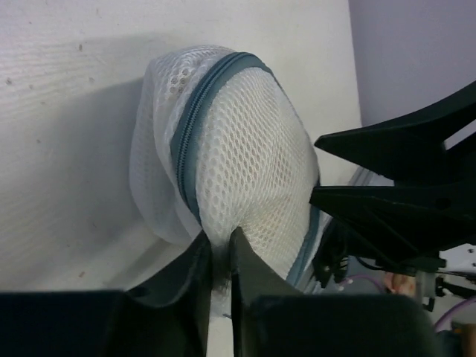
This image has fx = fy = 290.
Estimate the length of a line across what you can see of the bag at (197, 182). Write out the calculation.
Actual span ~ 11.8 cm
Endpoints: (138, 206), (308, 138)
Apparent span = sqrt((308 - 138)**2 + (206 - 138)**2) = 183 px
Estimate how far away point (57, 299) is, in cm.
3.3
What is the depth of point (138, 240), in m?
0.202
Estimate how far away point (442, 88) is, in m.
0.572
